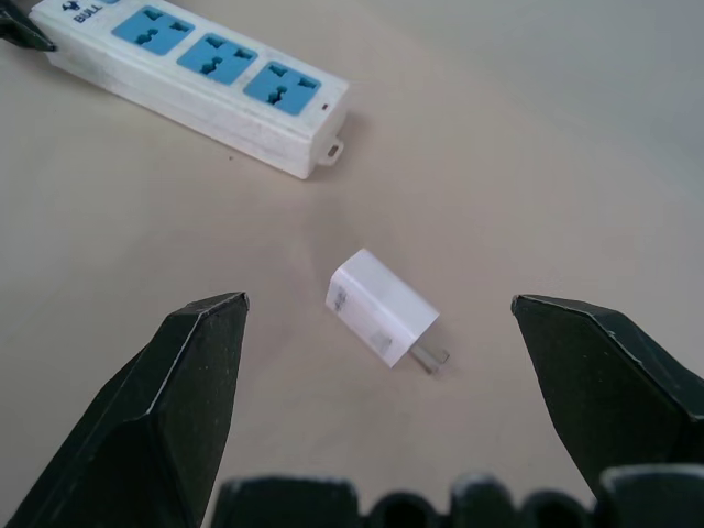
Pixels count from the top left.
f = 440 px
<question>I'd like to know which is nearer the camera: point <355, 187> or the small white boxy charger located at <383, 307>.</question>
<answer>The small white boxy charger located at <383, 307>.</answer>
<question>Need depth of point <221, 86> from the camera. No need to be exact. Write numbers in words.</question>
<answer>Two hundred twenty-five millimetres.</answer>
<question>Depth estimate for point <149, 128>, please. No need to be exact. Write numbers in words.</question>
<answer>Two hundred forty-five millimetres.</answer>
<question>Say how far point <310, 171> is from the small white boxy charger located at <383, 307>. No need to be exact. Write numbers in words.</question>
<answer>One hundred two millimetres.</answer>
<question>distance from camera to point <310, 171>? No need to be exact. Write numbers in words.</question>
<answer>Two hundred fifty millimetres.</answer>
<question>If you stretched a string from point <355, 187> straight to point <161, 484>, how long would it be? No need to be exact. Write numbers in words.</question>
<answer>Two hundred eleven millimetres.</answer>
